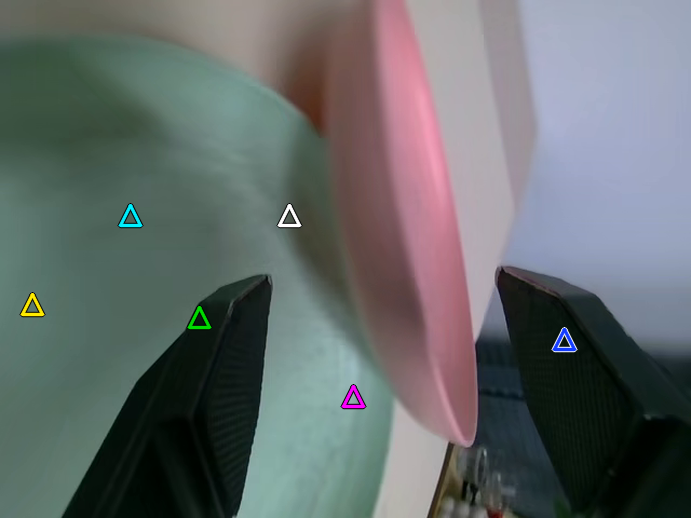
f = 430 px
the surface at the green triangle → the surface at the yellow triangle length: 49 mm.
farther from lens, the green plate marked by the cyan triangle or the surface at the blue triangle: The green plate marked by the cyan triangle.
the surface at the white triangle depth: 167 mm.
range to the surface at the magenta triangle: 198 mm.
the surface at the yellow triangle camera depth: 95 mm.
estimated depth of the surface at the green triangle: 75 mm.
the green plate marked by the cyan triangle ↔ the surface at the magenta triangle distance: 130 mm.
